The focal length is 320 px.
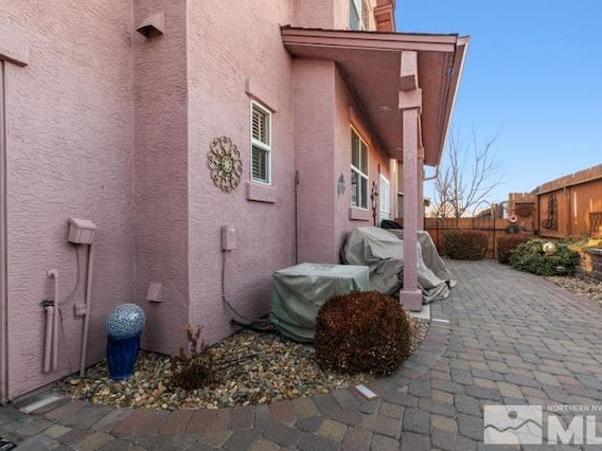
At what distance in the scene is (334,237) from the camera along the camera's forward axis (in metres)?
5.11

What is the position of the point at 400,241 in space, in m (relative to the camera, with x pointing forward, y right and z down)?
(5.92, 1.86, 0.31)

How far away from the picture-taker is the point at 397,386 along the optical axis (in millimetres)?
2540

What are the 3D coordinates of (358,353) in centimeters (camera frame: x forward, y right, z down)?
(269, 49, 109)

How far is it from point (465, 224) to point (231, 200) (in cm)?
1114

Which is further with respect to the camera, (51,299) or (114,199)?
(114,199)

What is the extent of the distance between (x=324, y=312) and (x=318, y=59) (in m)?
4.18

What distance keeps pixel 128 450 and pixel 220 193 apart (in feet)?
7.75

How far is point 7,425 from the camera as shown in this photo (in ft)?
7.05

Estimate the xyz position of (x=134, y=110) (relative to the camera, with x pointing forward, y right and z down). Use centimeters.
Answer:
(332, -171, -118)

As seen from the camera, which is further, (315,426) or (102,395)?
(102,395)

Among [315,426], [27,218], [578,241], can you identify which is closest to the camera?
[315,426]

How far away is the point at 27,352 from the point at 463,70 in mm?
6551

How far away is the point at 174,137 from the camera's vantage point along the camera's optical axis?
3.14 m

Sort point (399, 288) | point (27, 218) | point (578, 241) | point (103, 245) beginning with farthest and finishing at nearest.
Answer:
point (578, 241), point (399, 288), point (103, 245), point (27, 218)

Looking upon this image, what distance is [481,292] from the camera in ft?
19.4

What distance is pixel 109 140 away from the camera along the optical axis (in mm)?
3094

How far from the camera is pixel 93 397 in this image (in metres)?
2.48

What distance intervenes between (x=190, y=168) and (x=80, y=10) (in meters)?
1.61

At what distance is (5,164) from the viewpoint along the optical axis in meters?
2.35

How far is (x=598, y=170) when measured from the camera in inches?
284

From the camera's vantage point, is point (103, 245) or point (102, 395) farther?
point (103, 245)

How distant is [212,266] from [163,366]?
1.03 m
